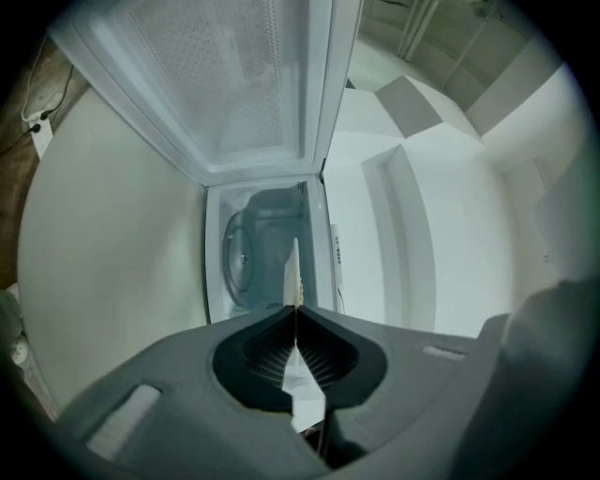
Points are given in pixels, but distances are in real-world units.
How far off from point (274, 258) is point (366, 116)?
75.1 cm

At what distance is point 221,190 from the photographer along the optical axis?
0.259 metres

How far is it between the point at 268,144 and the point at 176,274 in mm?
254

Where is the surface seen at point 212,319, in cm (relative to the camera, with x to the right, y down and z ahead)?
(-16.5, 15.3, 22.3)

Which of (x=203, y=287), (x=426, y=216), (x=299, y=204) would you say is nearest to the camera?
(x=203, y=287)

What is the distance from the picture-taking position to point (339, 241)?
602 mm

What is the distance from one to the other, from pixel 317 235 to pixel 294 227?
0.284 meters

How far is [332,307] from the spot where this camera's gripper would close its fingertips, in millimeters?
148

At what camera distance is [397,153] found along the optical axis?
554mm

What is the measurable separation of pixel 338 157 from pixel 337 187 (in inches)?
5.98

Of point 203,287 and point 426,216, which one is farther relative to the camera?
point 426,216

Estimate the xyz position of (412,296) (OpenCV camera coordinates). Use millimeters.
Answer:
(545, 279, 544)

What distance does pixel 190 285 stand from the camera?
0.216 metres

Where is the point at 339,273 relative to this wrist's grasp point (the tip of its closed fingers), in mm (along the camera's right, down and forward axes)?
(66, 10, 140)

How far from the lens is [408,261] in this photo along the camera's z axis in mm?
586

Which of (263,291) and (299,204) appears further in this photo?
(263,291)

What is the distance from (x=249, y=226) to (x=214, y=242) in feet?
0.673

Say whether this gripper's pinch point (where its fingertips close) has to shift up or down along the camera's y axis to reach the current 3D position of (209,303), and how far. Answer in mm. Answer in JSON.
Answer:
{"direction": "down", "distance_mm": 68}

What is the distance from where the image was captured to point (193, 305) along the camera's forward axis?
0.700 ft

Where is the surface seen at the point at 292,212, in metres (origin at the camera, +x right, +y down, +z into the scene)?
(-0.025, -0.093, 0.490)

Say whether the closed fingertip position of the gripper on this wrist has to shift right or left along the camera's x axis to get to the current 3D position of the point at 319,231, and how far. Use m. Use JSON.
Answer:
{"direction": "right", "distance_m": 0.028}

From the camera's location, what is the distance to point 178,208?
20.2cm

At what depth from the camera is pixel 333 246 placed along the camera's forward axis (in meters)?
0.254

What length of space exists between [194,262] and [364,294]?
0.624m

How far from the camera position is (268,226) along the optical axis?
0.522 m

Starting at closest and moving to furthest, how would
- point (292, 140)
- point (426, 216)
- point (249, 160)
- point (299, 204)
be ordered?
point (292, 140) < point (249, 160) < point (299, 204) < point (426, 216)

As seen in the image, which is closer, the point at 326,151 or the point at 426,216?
the point at 326,151
